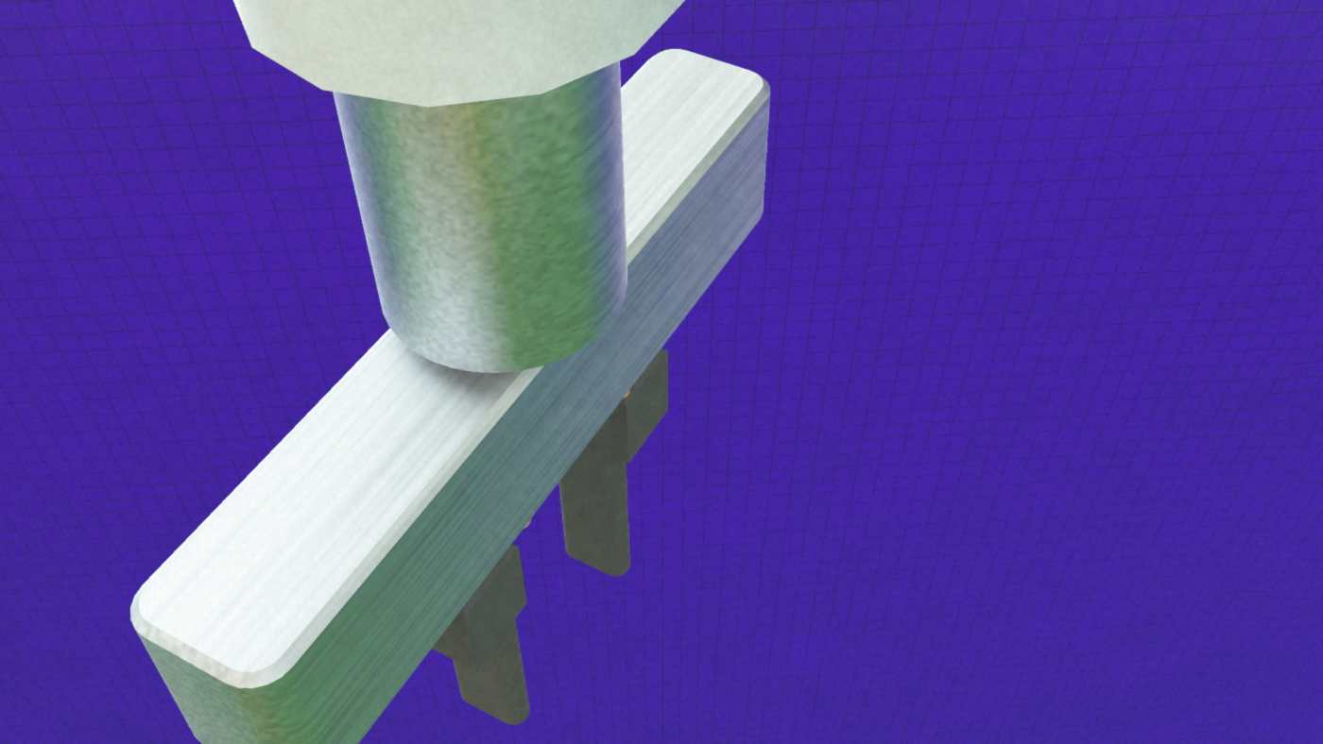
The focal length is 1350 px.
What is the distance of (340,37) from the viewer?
0.153m

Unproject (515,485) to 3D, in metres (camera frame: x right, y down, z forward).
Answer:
(-0.024, 0.019, 0.220)

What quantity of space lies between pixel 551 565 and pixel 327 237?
25.1cm

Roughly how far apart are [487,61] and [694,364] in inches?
17.55

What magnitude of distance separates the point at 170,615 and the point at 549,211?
0.074 metres

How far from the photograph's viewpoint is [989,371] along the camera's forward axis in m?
0.612

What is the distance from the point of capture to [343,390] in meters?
0.208

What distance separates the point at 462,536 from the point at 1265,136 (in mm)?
419

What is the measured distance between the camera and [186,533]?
672mm

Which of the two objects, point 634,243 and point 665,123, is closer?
point 634,243

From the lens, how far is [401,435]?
7.93 inches

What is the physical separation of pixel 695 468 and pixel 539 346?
1.495ft

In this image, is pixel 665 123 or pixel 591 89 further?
pixel 665 123

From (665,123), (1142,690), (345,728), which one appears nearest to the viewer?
(345,728)

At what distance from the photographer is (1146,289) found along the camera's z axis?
577mm

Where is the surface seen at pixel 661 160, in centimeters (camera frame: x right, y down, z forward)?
(0.0, -3.8, 24.5)

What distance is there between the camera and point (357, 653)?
0.630 ft

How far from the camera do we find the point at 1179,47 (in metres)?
0.482

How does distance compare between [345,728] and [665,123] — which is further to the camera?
[665,123]

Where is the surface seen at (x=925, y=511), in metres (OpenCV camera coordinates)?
(0.136, 0.072, 0.693)

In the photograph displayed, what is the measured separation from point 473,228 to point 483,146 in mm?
14

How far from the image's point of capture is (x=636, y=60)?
1.553ft

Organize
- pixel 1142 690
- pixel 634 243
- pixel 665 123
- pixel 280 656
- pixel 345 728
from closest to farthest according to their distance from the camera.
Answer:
pixel 280 656, pixel 345 728, pixel 634 243, pixel 665 123, pixel 1142 690
